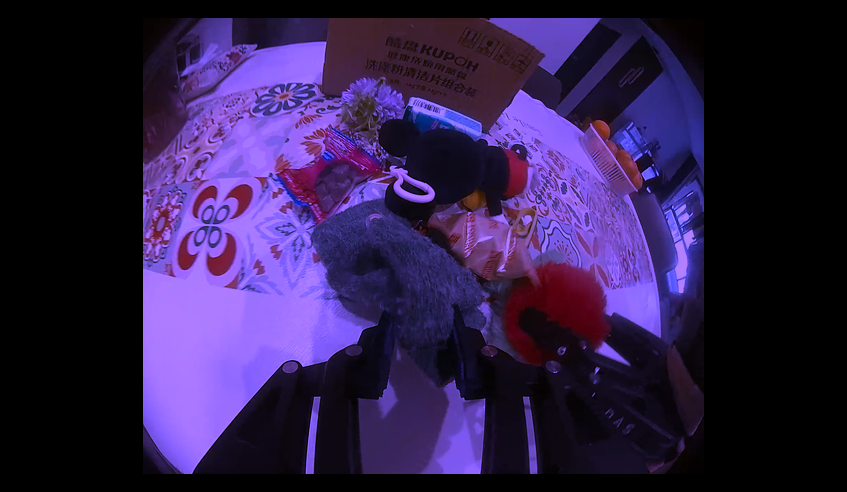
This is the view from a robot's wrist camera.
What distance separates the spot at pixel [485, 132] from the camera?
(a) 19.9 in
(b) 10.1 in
b
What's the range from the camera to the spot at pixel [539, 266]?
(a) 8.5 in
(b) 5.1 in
b
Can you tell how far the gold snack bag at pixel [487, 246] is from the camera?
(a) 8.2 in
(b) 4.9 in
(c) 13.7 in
b
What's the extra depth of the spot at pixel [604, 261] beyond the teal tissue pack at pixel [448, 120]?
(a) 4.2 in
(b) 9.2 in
a
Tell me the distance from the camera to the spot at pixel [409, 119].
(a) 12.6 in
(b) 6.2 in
b
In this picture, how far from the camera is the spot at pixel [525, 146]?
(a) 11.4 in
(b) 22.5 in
a
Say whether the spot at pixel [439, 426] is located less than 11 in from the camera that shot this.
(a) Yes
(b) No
a
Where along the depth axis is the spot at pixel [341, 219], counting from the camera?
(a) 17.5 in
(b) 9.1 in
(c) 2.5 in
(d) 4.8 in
d
